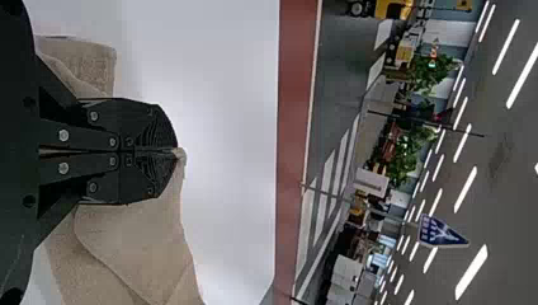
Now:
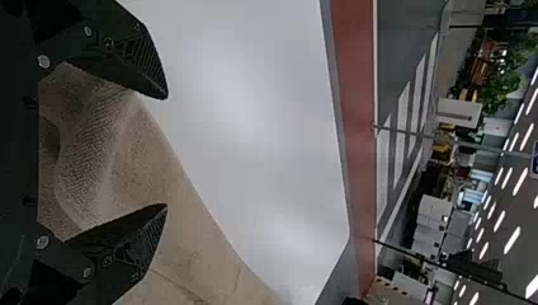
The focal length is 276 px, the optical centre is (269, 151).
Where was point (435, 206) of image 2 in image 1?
[348, 267]
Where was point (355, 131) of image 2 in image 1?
[286, 187]
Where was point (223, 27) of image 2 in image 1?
[219, 108]
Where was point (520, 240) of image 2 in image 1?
[413, 303]
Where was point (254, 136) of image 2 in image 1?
[222, 182]
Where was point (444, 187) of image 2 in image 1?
[357, 249]
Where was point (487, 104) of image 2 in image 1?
[393, 179]
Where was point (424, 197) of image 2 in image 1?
[339, 257]
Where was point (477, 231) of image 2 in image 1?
[382, 294]
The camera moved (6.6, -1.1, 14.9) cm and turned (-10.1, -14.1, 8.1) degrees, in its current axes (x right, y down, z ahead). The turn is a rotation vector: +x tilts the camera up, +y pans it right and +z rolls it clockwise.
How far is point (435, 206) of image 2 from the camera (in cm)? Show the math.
In image 1: (348, 267)
Lens distortion: small
Without the rotation = (348, 267) rotated by (10.1, 14.1, -8.1) degrees = (435, 205)
Disparity in y = 205 − 206 = -1 px, too small to triangulate
Depth ≈ 769.6 cm
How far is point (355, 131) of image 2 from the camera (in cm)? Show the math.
In image 1: (286, 187)
Lens distortion: small
Without the rotation = (286, 187) rotated by (10.1, 14.1, -8.1) degrees = (358, 131)
Disparity in x = 358 − 355 = 3 px, too small to triangulate
Depth ≈ 306.6 cm
